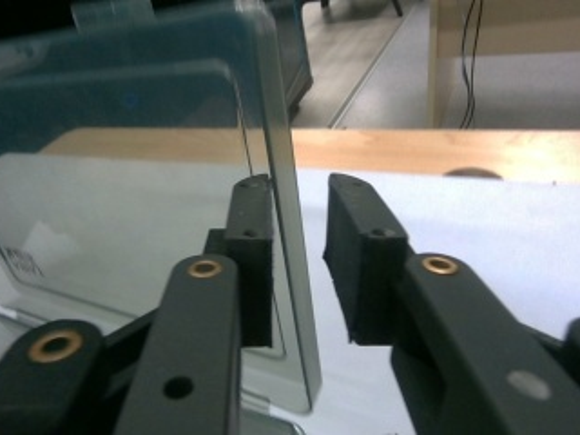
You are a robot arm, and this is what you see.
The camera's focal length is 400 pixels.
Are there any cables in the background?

Yes, dark ones hang there.

Is point (51, 292) nearer to the camera than point (361, 144), or the other way round?

point (51, 292)

How far off is point (367, 24) from whoever took this picture? Give it in cm. Round it. Just the number.

292

Find the distance between point (490, 225) and the camera. Give it in cm. Round it. Just the number.

25

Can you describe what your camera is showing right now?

My dark gripper fingers are in front of an upright, see-through panel with rounded corners, with a white surface edged in light wood behind them.

For this image, determine the depth of the lid near (96, 154). Give it in cm. Round it. Just the number.

16

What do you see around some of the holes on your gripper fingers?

Brass-coloured rings.

